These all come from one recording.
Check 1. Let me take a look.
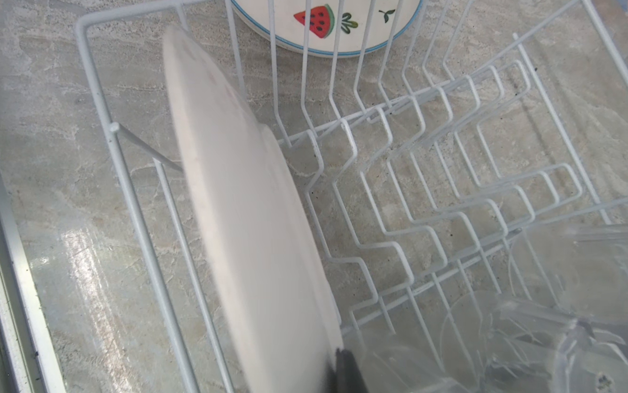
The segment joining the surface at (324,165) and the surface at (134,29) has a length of 20 cm.
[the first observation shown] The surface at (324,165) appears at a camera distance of 28 cm.
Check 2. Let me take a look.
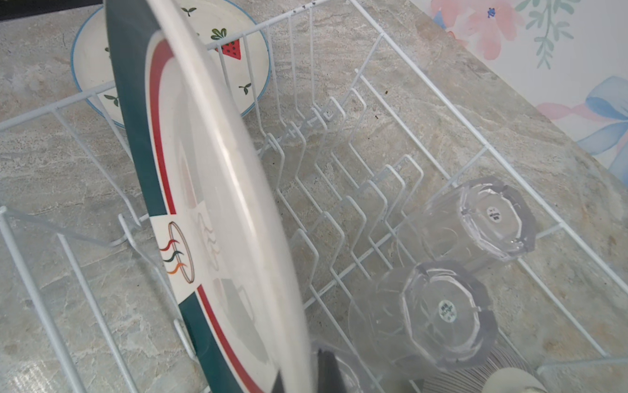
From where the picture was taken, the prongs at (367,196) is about 37 cm away.
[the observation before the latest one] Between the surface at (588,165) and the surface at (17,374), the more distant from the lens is the surface at (588,165).
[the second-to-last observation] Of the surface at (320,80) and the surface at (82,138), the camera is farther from the surface at (320,80).
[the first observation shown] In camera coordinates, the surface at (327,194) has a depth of 28 cm.
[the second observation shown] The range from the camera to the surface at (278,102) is 38 cm.
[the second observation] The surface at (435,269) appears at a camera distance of 22 cm.
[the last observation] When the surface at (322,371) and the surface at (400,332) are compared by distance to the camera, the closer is the surface at (322,371).
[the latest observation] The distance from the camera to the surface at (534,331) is 35 cm.
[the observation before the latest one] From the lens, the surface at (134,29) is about 27 cm away.
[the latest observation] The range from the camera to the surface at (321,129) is 39 cm.
